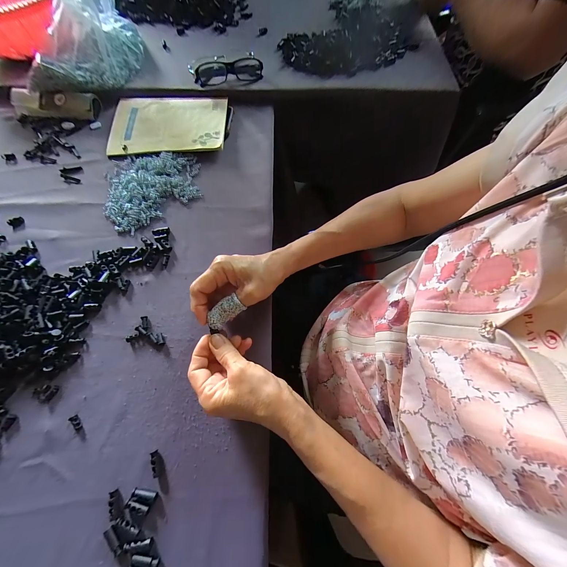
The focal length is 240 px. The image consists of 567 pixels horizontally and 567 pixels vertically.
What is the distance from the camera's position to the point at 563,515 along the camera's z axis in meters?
0.122

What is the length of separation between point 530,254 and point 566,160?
69 mm

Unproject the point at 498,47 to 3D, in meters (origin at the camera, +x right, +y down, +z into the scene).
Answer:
(0.403, -0.443, 0.448)

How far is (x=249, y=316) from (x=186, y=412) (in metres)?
0.129

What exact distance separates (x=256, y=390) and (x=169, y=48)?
28.89 inches

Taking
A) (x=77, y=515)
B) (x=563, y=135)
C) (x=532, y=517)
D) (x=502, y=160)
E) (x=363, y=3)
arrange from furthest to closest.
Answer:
(x=363, y=3), (x=77, y=515), (x=502, y=160), (x=563, y=135), (x=532, y=517)

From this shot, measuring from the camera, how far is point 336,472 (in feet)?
0.670

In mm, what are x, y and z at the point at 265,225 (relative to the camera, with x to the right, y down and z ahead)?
(-29, -90, 371)

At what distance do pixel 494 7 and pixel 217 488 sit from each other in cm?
86.3

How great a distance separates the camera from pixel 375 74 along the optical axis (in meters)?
0.505

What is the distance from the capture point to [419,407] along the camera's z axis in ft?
0.669

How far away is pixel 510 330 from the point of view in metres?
0.161

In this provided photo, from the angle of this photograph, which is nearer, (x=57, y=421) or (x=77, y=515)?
(x=77, y=515)

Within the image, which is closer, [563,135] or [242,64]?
[563,135]

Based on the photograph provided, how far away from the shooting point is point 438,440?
0.190m

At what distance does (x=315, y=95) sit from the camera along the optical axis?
0.469 m

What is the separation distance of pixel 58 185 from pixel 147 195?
0.170 m

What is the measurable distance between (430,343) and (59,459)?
0.392 meters

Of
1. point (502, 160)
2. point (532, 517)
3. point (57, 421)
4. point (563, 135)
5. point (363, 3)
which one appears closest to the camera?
point (532, 517)

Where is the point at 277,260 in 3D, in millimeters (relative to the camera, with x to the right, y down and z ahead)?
(-7, -27, 276)

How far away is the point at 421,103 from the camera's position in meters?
0.503

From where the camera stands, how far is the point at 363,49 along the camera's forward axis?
50.9 centimetres

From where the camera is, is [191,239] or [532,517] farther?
[191,239]
